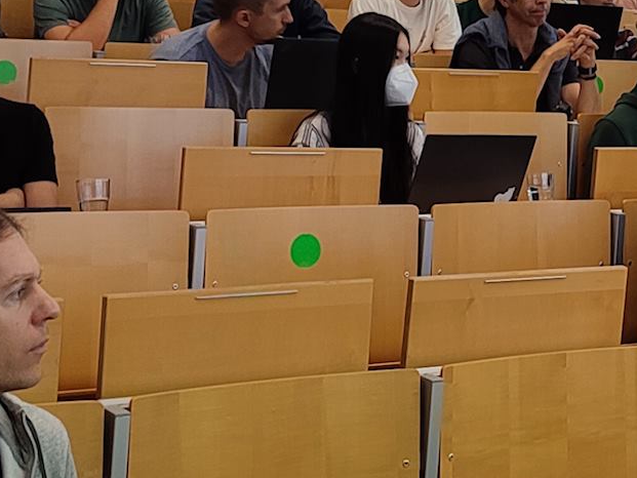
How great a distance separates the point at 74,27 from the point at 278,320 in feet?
8.97

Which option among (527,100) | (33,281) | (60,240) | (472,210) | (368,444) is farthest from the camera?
(527,100)

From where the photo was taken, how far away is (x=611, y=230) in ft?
12.9

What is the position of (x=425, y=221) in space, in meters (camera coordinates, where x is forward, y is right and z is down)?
(3.64, 0.23, -0.04)

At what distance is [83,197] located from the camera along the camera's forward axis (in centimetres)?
366

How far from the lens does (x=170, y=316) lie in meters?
2.67

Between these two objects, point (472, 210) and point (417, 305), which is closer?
point (417, 305)

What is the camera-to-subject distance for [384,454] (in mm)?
2594

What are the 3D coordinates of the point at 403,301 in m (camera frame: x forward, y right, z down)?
(3.63, 0.18, 0.13)

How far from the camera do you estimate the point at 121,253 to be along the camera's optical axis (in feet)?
10.4

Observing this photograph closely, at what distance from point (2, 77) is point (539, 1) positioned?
1.82 meters

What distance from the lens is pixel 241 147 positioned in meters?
4.01

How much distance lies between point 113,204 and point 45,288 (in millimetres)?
986

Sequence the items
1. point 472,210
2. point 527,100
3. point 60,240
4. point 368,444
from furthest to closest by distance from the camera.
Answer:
point 527,100
point 472,210
point 60,240
point 368,444

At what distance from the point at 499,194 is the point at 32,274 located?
2435mm

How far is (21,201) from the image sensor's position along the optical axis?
3.74 metres

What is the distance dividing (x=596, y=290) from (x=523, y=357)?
20.3 inches

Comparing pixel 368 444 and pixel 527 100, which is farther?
pixel 527 100

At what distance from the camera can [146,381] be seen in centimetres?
267

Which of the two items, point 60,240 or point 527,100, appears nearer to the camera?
point 60,240

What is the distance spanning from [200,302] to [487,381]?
0.47 metres

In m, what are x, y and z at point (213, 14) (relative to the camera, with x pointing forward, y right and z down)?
(5.27, -0.32, -0.69)

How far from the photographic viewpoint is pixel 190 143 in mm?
4148
